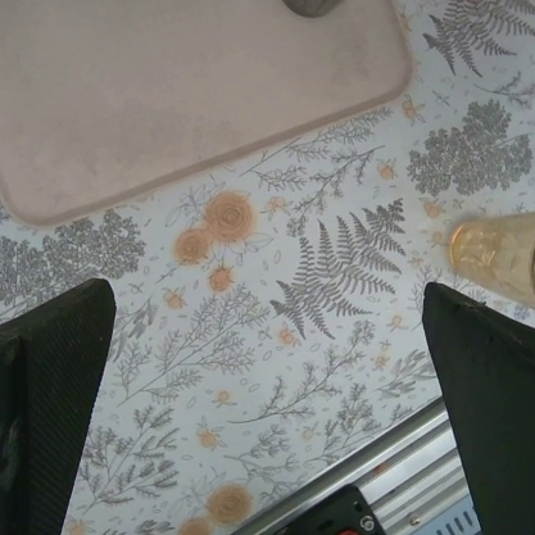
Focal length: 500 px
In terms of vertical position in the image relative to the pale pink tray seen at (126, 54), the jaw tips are further down.
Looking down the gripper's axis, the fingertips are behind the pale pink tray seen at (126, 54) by 30.7cm.
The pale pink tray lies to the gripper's left.
